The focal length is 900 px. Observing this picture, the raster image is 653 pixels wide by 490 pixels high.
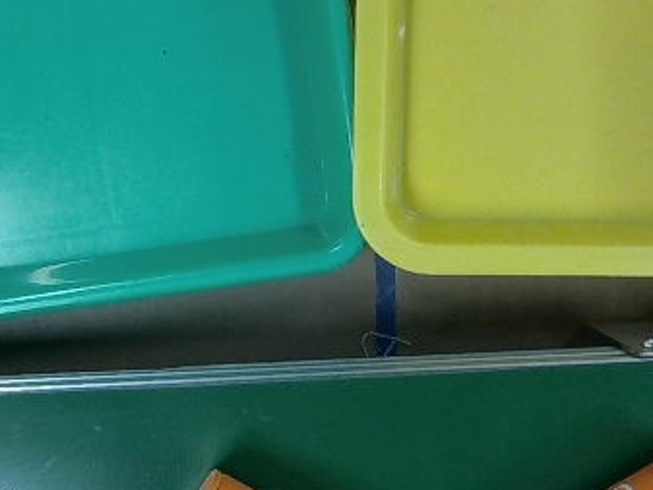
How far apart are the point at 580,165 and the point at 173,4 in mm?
208

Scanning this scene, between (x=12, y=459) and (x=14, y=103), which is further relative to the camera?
(x=14, y=103)

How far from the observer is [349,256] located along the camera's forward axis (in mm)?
418

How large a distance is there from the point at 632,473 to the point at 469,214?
0.140 meters

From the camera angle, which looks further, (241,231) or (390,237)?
(241,231)

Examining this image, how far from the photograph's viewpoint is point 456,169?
0.437m

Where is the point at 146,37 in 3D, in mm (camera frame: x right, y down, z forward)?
(-84, -97, 425)

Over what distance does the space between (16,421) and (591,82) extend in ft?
0.998

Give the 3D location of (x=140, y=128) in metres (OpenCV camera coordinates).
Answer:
(-0.088, -0.055, 0.430)

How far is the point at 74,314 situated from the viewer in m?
0.444

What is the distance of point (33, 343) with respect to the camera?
0.445 meters

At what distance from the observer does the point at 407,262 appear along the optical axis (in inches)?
16.27

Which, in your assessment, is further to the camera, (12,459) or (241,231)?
(241,231)

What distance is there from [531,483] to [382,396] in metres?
0.076

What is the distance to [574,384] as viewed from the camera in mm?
383

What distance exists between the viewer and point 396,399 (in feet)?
1.254

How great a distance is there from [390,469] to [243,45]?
0.676 ft

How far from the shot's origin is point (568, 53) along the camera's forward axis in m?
0.432

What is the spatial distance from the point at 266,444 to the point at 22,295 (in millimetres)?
137

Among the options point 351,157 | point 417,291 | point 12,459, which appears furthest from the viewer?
point 417,291

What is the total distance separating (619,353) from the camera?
388mm

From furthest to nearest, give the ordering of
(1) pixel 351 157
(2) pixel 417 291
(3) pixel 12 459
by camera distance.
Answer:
(2) pixel 417 291 → (1) pixel 351 157 → (3) pixel 12 459

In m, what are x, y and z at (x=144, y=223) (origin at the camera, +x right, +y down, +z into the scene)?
(-0.088, -0.010, 0.436)
